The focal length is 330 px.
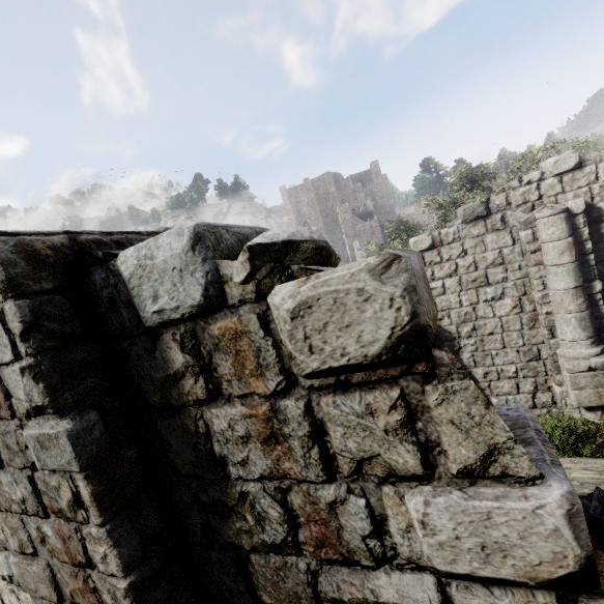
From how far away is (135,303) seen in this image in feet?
6.01

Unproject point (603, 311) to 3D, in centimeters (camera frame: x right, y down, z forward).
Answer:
(748, 24, 850)

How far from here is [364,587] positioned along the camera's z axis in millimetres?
1690

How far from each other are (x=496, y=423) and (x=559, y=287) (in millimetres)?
9205

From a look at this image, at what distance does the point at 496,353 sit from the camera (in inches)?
388

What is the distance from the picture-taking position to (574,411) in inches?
359

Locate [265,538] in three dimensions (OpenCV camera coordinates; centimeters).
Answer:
(-21, 135, 188)

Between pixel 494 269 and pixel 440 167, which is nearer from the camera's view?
pixel 494 269

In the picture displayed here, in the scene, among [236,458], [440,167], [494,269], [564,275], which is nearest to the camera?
[236,458]

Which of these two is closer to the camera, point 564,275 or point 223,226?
point 223,226

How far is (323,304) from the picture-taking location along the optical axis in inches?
55.2

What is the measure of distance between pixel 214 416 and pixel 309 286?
3.20ft

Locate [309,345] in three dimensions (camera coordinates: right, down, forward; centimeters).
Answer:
(3, 19, 148)

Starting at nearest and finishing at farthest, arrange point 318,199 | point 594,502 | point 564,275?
point 594,502 → point 564,275 → point 318,199

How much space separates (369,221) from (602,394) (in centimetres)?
5113

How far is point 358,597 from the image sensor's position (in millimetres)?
1716

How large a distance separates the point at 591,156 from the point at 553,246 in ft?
7.35

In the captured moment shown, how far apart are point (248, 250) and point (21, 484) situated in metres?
2.16

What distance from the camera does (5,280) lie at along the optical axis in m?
1.66

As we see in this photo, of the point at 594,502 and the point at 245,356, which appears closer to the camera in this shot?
the point at 245,356

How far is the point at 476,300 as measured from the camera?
978cm

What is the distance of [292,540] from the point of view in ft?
5.92

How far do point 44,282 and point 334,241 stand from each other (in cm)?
6320
